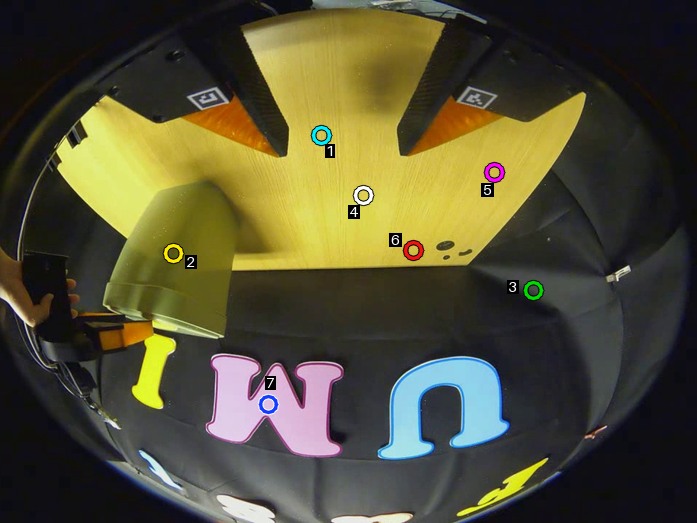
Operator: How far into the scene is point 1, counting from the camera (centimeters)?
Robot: Roughly 30.9 centimetres
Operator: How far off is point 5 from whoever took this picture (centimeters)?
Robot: Roughly 35.5 centimetres
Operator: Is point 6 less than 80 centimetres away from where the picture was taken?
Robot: Yep
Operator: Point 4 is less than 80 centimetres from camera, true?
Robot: Yep
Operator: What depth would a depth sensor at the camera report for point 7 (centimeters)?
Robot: Roughly 43.5 centimetres
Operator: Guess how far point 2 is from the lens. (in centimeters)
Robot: Roughly 27.5 centimetres
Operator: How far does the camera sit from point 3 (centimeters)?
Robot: Roughly 55.0 centimetres
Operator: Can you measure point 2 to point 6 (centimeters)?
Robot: Roughly 57.1 centimetres
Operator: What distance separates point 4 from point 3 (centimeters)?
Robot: Roughly 61.0 centimetres
